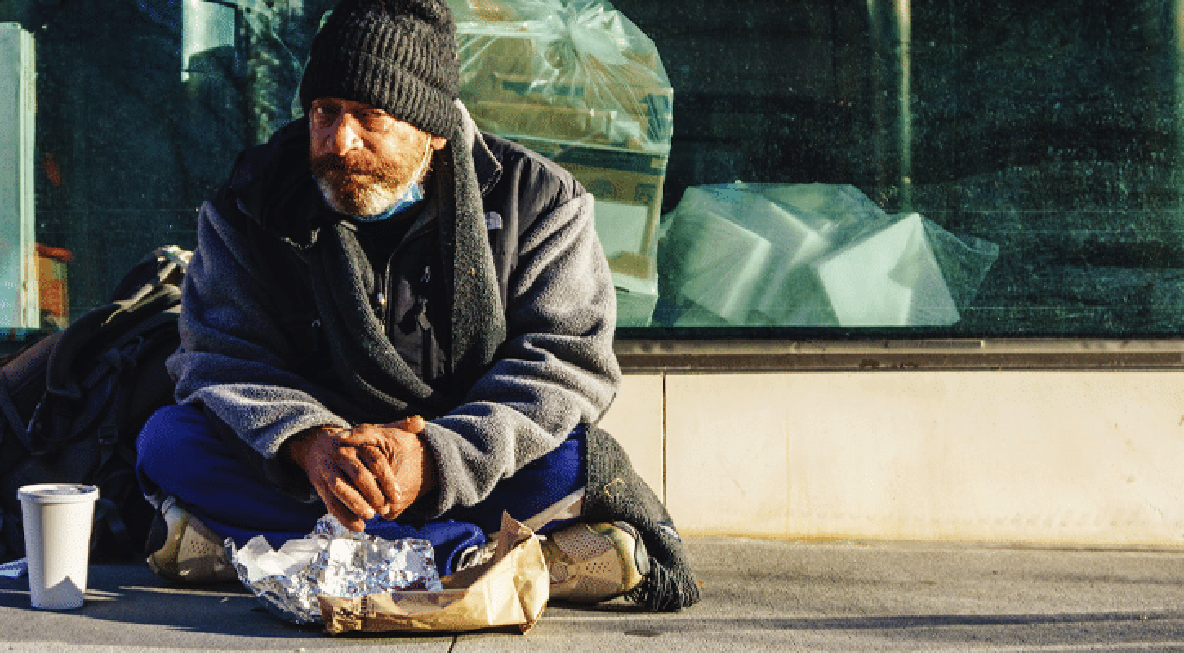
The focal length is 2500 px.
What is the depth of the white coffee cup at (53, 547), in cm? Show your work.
Endpoints: (57, 483), (57, 610)
True size ≈ 27.4 cm
Size in the image = 610 - 483 = 127 px
Distance from the camera = focal length × true size / size in the image = 2500 × 27.4 / 127 = 539.4 cm
